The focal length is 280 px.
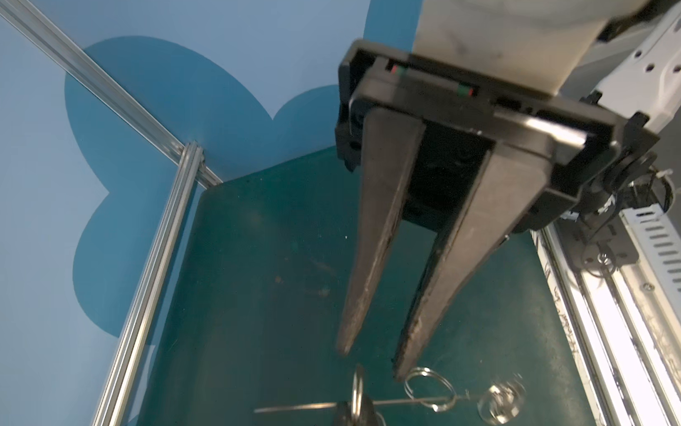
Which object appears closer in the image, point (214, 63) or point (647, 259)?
point (647, 259)

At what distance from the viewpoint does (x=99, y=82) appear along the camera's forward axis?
0.583 meters

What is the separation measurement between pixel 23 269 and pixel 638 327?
32.87 inches

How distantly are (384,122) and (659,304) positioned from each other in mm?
436

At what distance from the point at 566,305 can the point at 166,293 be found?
2.380 feet

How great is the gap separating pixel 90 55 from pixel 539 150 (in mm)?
748

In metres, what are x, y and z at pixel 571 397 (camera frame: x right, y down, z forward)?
(0.268, 0.198, 0.289)

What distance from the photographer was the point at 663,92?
10.41 inches

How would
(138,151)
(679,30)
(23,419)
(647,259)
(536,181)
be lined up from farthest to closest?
(138,151), (23,419), (647,259), (679,30), (536,181)

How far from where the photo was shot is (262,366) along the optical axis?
17.73 inches

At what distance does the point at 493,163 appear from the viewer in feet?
0.312

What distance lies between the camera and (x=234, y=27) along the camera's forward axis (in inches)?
21.10

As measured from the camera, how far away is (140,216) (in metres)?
0.618

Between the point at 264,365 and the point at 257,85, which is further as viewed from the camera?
the point at 257,85

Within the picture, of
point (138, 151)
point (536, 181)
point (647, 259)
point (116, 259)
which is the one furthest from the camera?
point (138, 151)

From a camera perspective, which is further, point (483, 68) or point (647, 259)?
point (647, 259)

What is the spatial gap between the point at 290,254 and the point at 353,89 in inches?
18.15

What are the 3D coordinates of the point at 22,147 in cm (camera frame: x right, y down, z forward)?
(-49.3, -9.2, 47.0)

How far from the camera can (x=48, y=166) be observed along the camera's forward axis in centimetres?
49.3

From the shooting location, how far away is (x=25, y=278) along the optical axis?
1.397 feet

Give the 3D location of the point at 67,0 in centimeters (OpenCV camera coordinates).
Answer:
(-43.1, -31.1, 50.7)

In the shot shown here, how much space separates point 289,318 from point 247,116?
43.1 cm

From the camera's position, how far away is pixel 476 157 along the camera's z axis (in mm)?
105
